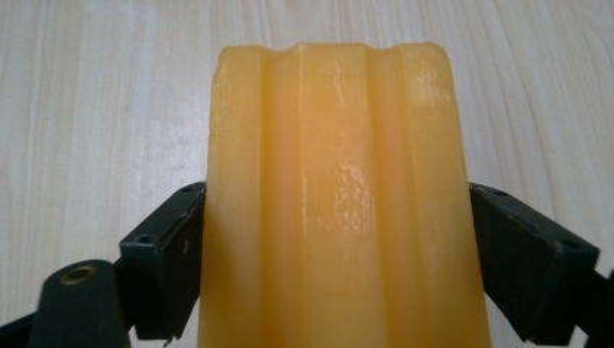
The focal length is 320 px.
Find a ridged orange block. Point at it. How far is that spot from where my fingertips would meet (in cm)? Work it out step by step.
Where the fingertips would meet: pixel (331, 192), depth: about 11.2 cm
Ridged orange block: pixel (342, 266), depth: about 7.2 cm
Forward = object depth - fingertip depth = 7.2 - 11.2 = -4.0 cm
Right of the fingertips: about -0.1 cm
Down from the fingertips: about 1.5 cm
Straight-line distance = sqrt(forward^2 + right^2 + down^2) = sqrt((-4.0)^2 + (-0.1)^2 + 1.5^2) = 4.3 cm
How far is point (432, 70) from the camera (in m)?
0.087
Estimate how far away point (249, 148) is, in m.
0.081
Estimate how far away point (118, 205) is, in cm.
17.2
